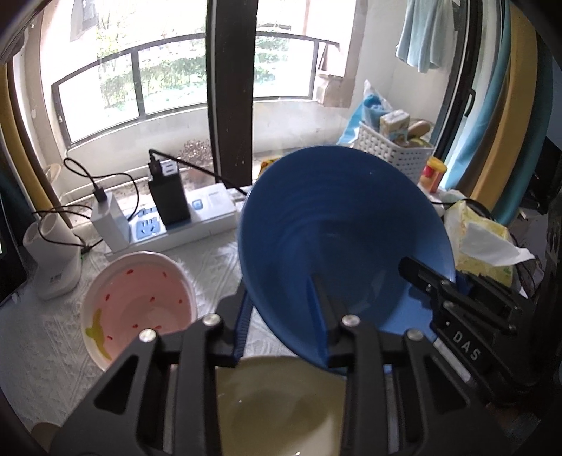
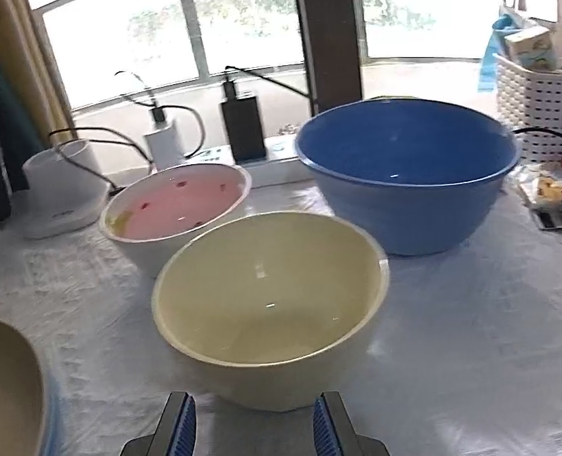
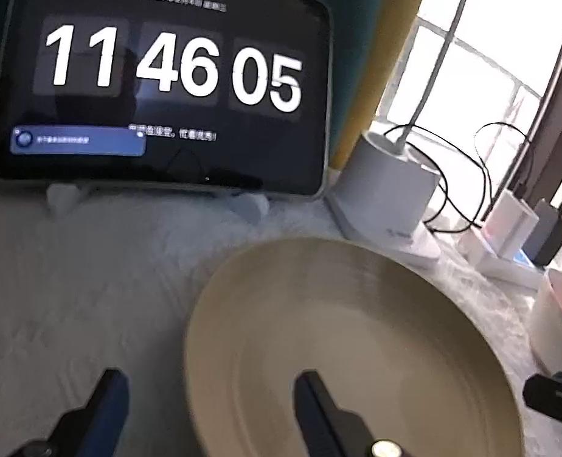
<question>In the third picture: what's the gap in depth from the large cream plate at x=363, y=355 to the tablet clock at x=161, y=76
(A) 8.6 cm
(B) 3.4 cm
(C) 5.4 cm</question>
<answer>(B)</answer>
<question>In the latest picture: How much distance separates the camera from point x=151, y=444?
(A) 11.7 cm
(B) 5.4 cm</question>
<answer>(A)</answer>
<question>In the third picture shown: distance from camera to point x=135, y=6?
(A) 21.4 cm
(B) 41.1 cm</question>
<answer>(A)</answer>
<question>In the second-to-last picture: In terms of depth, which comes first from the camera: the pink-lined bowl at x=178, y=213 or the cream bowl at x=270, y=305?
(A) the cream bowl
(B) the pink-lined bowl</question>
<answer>(A)</answer>
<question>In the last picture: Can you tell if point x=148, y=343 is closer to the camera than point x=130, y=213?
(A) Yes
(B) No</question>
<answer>(A)</answer>
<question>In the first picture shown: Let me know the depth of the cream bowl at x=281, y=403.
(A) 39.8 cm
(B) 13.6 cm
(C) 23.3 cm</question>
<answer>(B)</answer>
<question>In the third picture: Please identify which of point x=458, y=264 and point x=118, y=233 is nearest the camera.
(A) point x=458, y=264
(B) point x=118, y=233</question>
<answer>(B)</answer>
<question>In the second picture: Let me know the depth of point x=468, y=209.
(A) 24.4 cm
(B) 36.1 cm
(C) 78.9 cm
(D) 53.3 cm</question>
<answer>(A)</answer>
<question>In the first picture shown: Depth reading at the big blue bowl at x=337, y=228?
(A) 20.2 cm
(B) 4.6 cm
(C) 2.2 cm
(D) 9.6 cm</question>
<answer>(A)</answer>
